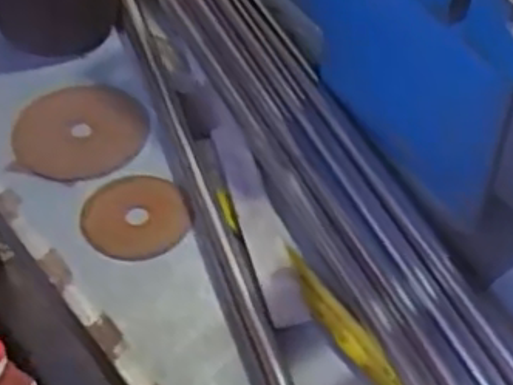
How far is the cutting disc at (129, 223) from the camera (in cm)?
60.1
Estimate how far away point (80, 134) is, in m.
0.643
